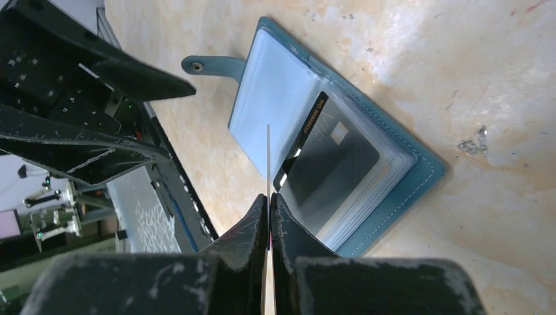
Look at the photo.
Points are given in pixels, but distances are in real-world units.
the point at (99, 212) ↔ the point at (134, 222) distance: 352.5 cm
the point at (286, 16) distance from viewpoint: 18.9 cm
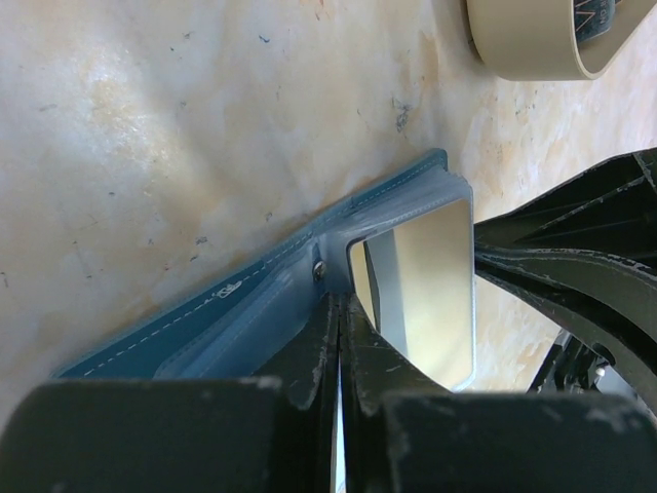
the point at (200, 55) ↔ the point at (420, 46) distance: 9.1 cm
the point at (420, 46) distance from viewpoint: 16.3 cm
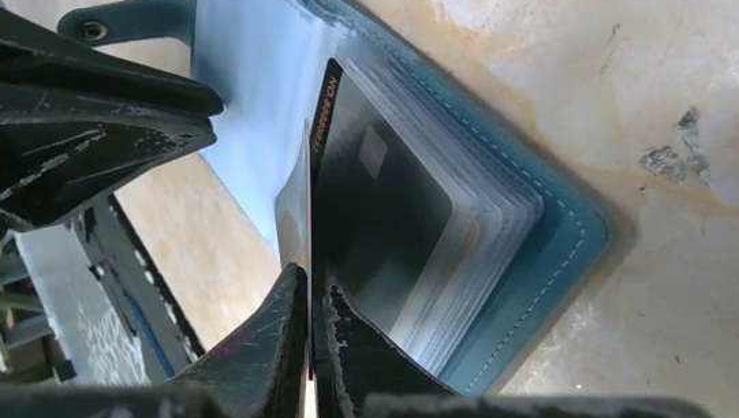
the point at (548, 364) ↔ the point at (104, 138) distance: 15.4 cm
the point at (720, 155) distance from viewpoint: 9.7 cm
